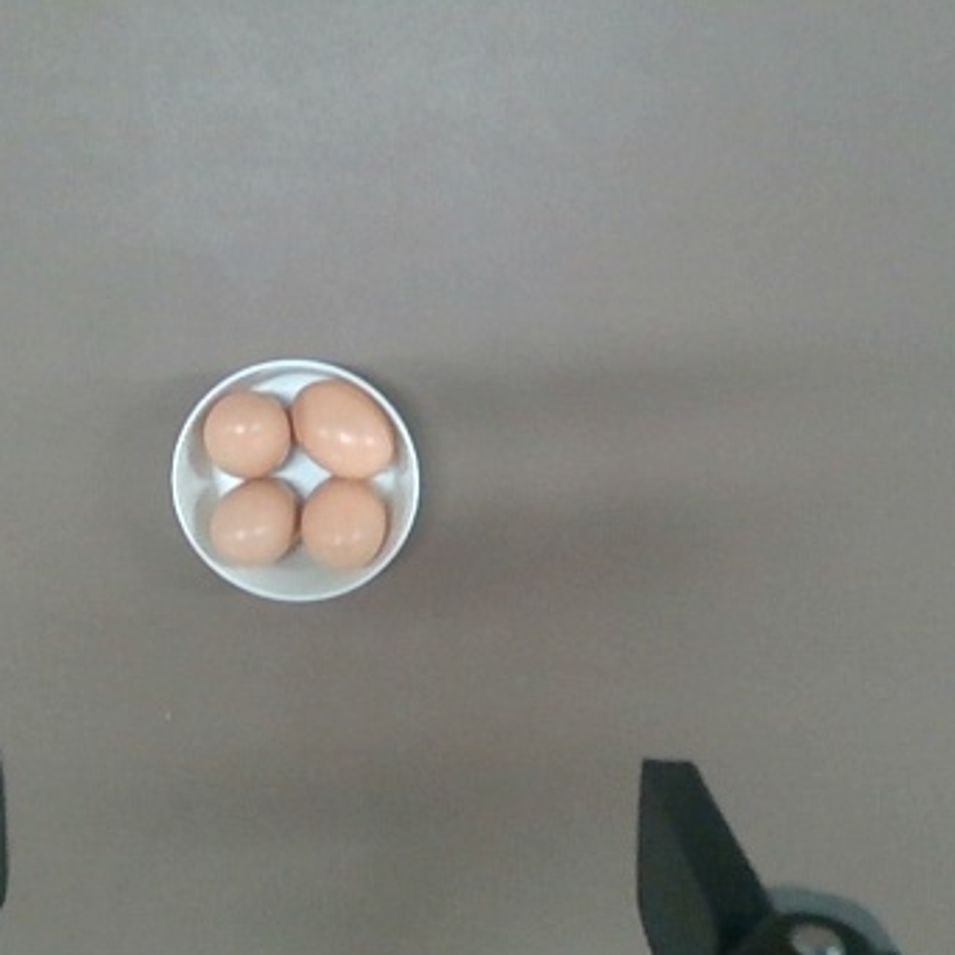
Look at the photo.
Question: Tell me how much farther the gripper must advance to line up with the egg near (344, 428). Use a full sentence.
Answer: The fingertips would come level with the egg near (344, 428) after a forward move of 0.359 m.

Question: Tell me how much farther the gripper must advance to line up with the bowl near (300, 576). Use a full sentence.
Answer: The fingertips would come level with the bowl near (300, 576) after a forward move of 0.372 m.

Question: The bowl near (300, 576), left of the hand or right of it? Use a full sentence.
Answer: To line up with the bowl near (300, 576), the gripper must shift left.

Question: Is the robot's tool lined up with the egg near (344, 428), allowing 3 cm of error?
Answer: Yes.

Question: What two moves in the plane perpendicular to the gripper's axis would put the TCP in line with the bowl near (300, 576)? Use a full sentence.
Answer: The alignment correction needed for the bowl near (300, 576) in the end effector's frame is 0.038 m left and 0.076 m down.

